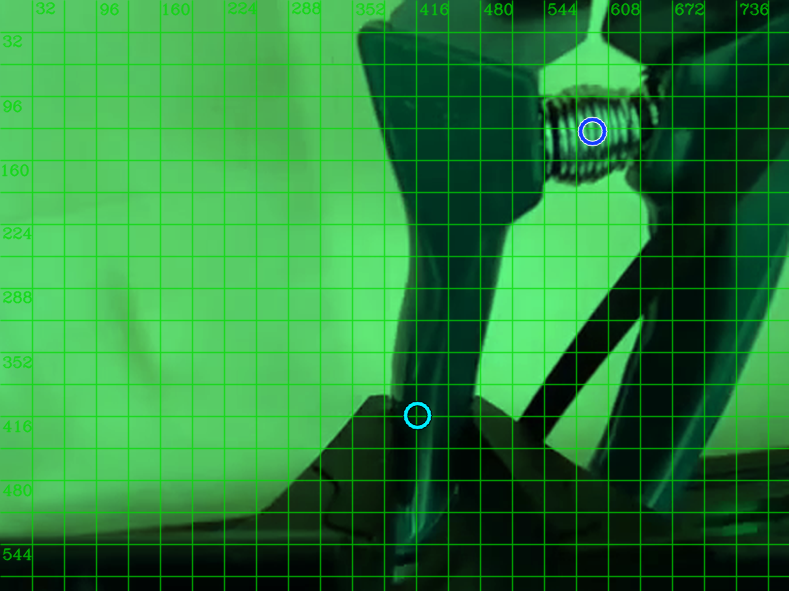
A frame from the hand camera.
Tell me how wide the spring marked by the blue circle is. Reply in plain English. I'd put it at 0.013 metres.
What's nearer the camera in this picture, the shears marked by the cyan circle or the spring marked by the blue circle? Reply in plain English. The spring is nearer the lens.
